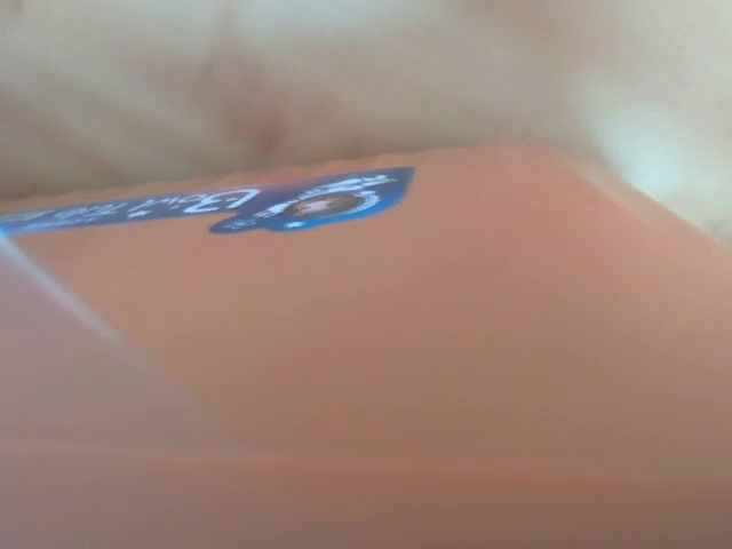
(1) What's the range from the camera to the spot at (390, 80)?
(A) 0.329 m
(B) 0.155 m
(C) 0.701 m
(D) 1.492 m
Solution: B
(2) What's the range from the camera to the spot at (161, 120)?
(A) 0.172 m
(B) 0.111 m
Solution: A
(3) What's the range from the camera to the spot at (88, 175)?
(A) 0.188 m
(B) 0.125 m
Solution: A
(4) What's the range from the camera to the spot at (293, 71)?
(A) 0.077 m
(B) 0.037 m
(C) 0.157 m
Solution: C
